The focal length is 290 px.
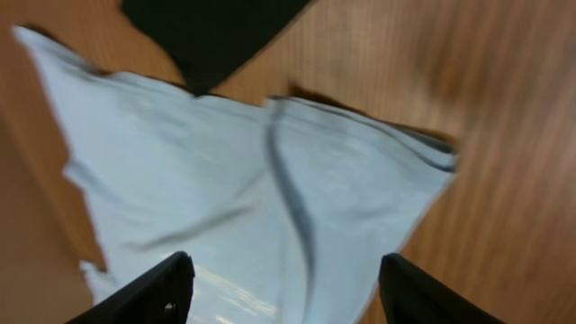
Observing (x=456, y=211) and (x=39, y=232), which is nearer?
(x=456, y=211)

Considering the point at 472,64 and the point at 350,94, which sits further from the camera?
the point at 350,94

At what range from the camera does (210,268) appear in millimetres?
349

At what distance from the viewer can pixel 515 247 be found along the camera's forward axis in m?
0.17

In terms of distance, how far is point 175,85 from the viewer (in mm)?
237

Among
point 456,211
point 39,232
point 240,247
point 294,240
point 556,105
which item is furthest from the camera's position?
point 39,232

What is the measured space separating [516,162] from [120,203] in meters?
0.41

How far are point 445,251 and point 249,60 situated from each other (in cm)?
18.5

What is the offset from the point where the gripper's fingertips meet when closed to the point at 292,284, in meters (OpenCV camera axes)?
(0.008, 0.089, 0.195)

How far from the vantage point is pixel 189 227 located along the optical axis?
32.6 centimetres

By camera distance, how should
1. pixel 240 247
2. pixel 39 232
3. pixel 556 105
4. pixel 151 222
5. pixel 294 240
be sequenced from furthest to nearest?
pixel 39 232 → pixel 151 222 → pixel 240 247 → pixel 294 240 → pixel 556 105

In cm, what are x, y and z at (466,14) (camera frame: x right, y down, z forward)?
(8.4, -6.8, 13.4)

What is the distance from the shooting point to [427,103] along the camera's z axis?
0.16 m

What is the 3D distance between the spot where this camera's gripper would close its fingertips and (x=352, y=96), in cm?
11.7

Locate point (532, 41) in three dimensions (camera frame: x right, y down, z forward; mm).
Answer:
(110, -53, 129)

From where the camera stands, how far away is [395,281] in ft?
0.27

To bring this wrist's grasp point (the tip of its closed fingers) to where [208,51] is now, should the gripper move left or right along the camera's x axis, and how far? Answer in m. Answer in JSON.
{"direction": "left", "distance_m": 0.054}

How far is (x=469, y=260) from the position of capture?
192 mm

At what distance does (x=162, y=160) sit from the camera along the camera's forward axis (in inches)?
11.47

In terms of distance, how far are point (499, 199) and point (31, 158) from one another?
581 mm

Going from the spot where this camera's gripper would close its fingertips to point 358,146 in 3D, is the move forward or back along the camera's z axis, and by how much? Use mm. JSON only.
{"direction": "forward", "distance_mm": 95}

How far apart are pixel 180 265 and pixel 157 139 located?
22.3cm

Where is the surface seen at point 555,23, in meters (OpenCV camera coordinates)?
(0.114, -0.058, 0.123)

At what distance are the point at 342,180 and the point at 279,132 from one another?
5.7cm

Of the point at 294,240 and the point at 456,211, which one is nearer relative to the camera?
the point at 456,211

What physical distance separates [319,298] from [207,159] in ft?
0.56

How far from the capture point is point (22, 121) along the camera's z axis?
0.40 meters
